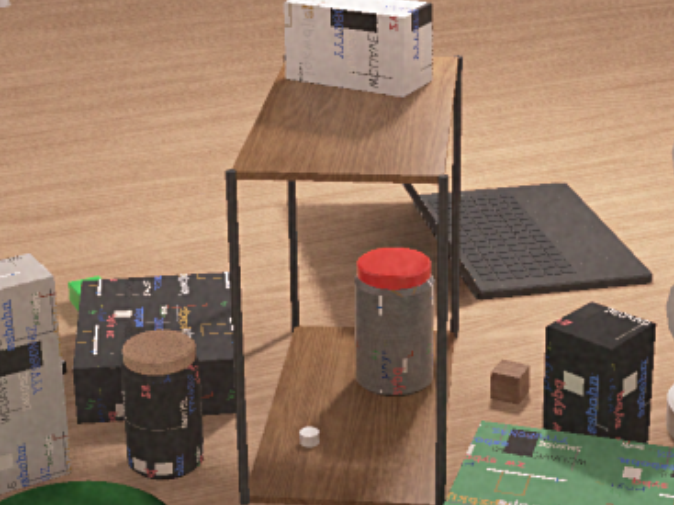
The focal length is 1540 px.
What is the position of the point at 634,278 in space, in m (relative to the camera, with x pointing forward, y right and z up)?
(1.779, 0.341, -0.029)

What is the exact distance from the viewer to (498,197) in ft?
6.597

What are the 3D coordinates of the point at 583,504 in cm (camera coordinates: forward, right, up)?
(127.3, 20.1, -20.5)

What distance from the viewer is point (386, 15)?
1.402 meters

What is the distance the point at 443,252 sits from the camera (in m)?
1.254

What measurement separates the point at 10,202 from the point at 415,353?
2.509 ft

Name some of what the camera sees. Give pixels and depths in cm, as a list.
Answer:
- jar (393,322): 149.4 cm
- cube (509,381): 152.4 cm

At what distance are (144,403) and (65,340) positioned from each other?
32.6 cm

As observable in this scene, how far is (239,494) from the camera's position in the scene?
1.368m

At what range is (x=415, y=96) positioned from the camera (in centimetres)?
142.7

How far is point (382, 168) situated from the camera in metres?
1.251

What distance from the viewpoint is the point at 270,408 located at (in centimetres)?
151.4

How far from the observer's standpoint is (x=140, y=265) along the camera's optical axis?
185.8 centimetres
